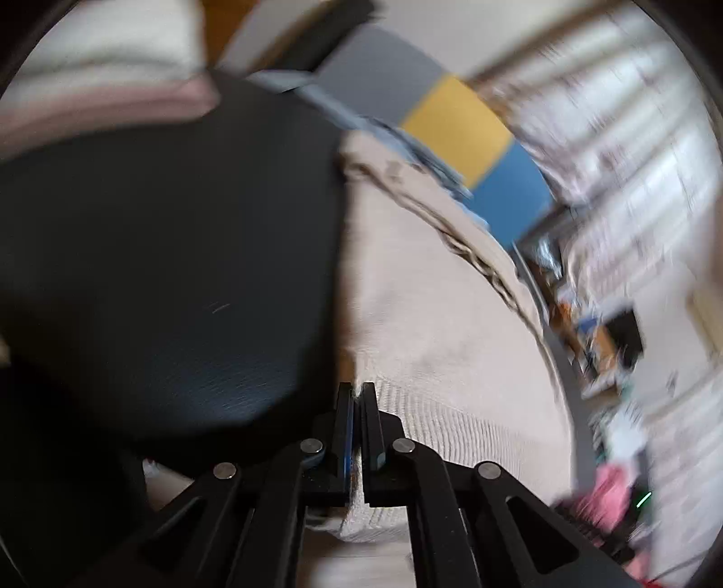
Out of pixel (349, 519) and pixel (447, 167), closest to the camera is pixel (349, 519).
The z-distance from the camera to pixel (576, 264) is 1.281m.
In camera coordinates, pixel (193, 143) has a depth of 0.152m.
Of pixel (202, 115) and pixel (264, 130), the one sitting further away is pixel (264, 130).
From the lens, pixel (359, 106) is about 0.762m away.
The real-world distance between pixel (202, 115) and pixel (349, 519) is approximately 0.308m.
